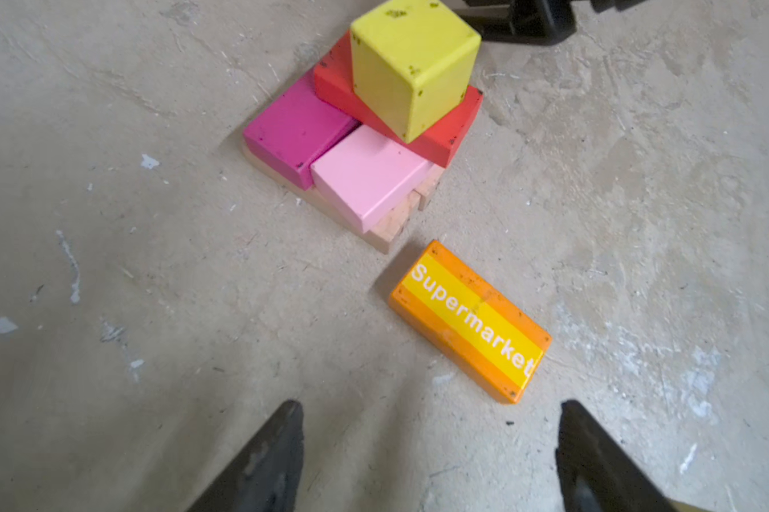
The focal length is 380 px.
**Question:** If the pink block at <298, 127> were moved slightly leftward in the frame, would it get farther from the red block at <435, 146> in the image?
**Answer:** Yes.

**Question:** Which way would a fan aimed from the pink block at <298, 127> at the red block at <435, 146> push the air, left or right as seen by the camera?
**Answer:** Right.

